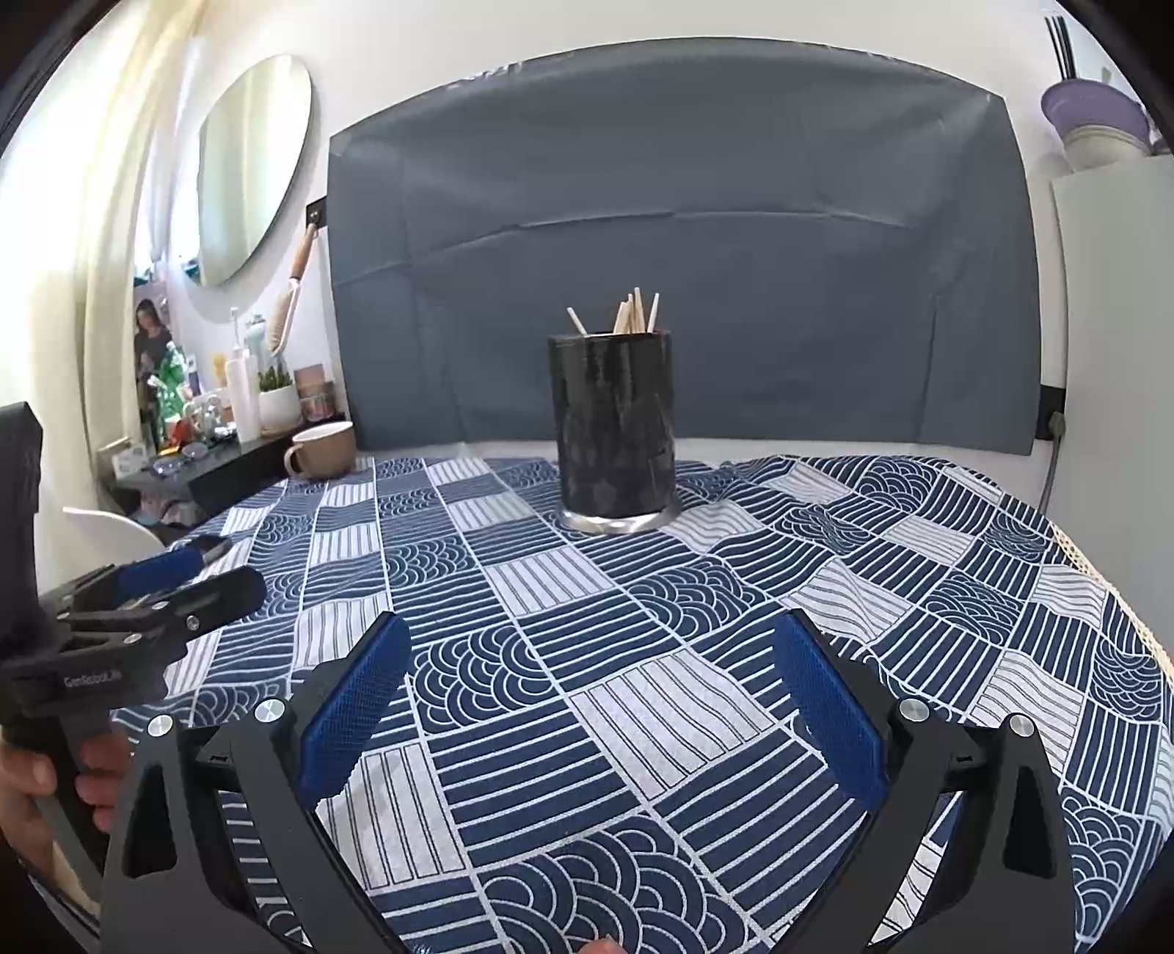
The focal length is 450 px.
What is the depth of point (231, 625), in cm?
25.6
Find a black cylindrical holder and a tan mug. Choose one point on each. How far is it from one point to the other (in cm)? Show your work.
Black cylindrical holder: at (615, 422), depth ≈ 35.7 cm
Tan mug: at (323, 450), depth ≈ 56.6 cm
Offset across the image ≈ 39.6 cm
Depth offset = 56.6 − 35.7 = 20.9 cm
Total distance = √(offset across the image² + depth offset²) = √(39.6² + 20.9²) = 44.8 cm
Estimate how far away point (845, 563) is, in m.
0.299
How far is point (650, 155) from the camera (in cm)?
47.6
